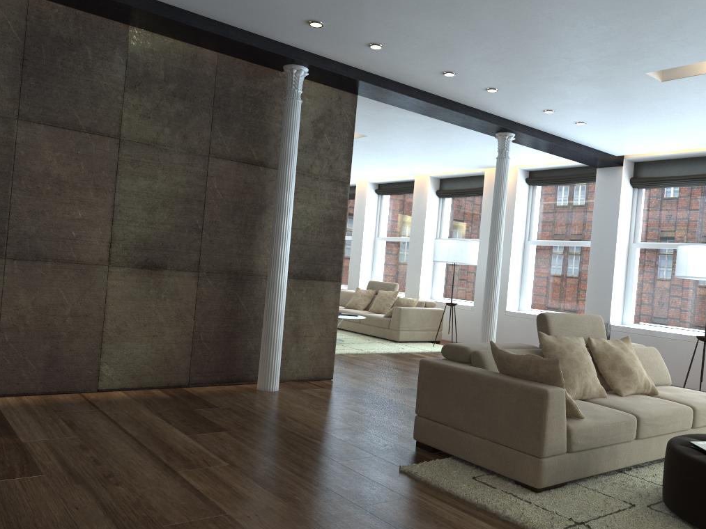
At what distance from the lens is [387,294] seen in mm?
10924

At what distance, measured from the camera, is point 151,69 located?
500 centimetres

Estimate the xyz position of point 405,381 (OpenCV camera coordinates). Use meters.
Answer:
(0.56, 1.24, 6.57)

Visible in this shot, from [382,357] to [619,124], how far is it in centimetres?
402

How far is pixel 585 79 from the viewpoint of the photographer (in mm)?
5486

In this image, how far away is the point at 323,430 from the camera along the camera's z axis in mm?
4319

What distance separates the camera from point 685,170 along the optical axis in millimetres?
8204

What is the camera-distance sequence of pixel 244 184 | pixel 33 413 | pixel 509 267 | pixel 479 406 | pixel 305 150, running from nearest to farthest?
pixel 479 406, pixel 33 413, pixel 244 184, pixel 305 150, pixel 509 267

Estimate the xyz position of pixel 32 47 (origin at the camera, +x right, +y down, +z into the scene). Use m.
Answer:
(-2.32, -1.57, 4.47)

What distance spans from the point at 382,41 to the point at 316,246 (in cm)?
204

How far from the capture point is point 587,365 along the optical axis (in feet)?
14.1

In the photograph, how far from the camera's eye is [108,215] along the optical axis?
4.85 m

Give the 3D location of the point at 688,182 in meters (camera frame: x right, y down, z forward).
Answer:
(4.42, -1.08, 8.13)

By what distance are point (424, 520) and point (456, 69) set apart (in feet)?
13.0

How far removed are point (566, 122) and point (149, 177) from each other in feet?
15.1

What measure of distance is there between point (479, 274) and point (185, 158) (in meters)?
6.48

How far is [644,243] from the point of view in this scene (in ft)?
28.3

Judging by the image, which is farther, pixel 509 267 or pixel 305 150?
pixel 509 267

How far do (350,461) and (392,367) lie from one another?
3.79 meters

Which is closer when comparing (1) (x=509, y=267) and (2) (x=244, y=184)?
(2) (x=244, y=184)

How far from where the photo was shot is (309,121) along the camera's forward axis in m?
5.93

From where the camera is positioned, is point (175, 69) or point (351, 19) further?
point (175, 69)

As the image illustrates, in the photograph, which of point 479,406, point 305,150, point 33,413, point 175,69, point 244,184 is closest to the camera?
point 479,406
